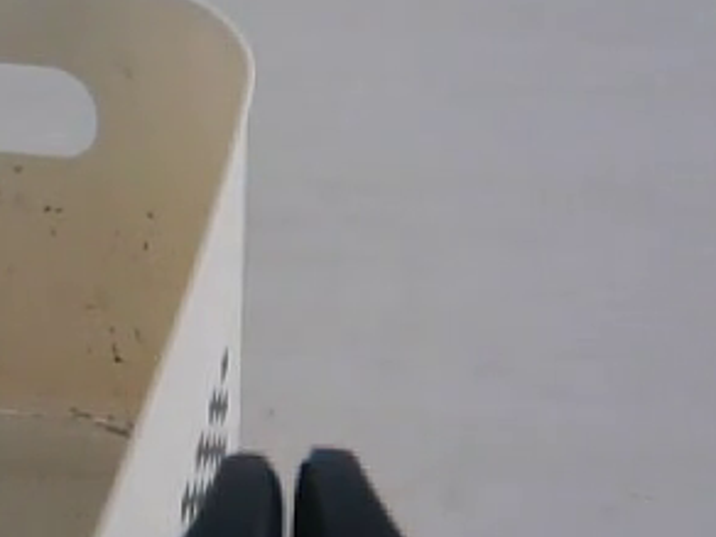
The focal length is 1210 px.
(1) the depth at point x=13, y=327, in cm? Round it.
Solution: 35 cm
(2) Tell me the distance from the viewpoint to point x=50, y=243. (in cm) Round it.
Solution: 33 cm
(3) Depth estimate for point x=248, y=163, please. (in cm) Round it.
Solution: 49 cm
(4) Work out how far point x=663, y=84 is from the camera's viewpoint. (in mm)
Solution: 542 mm
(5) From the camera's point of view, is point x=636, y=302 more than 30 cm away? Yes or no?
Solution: yes
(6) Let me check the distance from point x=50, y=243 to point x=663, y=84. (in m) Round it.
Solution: 0.31 m
